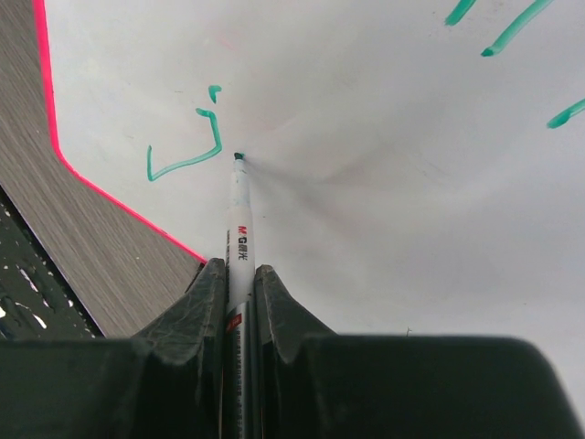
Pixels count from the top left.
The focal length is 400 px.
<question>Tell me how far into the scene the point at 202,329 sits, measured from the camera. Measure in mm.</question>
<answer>83 mm, roughly.</answer>
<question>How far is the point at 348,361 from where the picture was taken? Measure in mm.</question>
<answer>Somewhere near 34 mm.</answer>
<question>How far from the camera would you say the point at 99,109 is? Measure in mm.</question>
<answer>Depth: 190 mm.</answer>
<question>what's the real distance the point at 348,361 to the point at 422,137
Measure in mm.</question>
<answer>They're about 115 mm apart.</answer>
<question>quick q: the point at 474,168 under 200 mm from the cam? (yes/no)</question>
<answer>Yes.</answer>
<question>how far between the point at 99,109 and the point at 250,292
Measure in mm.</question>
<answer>Close to 132 mm.</answer>
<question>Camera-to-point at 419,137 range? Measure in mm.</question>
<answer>136 mm from the camera.</answer>
